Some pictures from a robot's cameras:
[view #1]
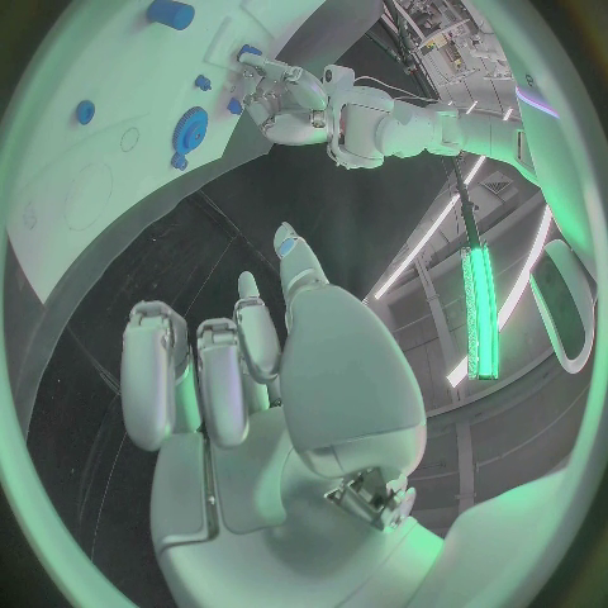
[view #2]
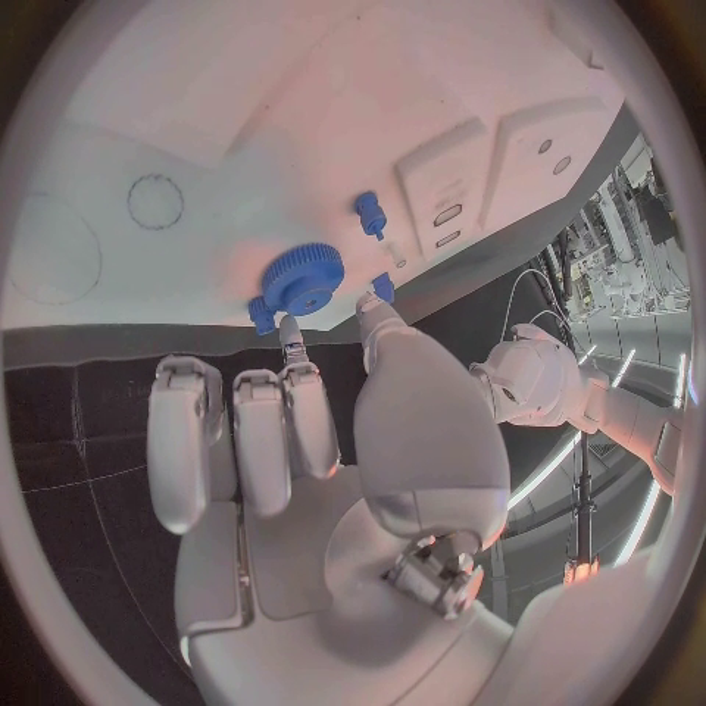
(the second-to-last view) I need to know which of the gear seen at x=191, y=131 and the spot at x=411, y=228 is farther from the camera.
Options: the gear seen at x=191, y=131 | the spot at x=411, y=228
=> the spot at x=411, y=228
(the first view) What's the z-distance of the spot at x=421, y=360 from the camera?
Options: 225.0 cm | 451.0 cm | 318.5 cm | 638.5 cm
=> 225.0 cm
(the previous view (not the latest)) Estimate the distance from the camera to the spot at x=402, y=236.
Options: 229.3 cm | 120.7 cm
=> 120.7 cm
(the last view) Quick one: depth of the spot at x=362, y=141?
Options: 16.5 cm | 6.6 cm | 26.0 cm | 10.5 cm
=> 6.6 cm
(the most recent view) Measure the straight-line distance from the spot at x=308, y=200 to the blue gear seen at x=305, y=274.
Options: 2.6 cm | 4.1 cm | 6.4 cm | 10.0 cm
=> 4.1 cm
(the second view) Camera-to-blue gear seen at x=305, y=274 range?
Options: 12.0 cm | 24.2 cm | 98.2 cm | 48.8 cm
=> 12.0 cm
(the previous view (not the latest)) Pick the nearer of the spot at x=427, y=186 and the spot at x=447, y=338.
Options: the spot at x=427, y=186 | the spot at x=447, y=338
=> the spot at x=427, y=186
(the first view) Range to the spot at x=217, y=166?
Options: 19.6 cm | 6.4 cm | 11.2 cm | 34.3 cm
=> 34.3 cm
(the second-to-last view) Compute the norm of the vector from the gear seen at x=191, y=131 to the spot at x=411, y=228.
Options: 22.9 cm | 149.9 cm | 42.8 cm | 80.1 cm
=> 149.9 cm
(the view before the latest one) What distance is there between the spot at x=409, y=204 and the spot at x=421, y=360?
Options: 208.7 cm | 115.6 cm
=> 208.7 cm
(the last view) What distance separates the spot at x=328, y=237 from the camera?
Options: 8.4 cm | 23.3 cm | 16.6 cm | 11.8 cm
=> 11.8 cm
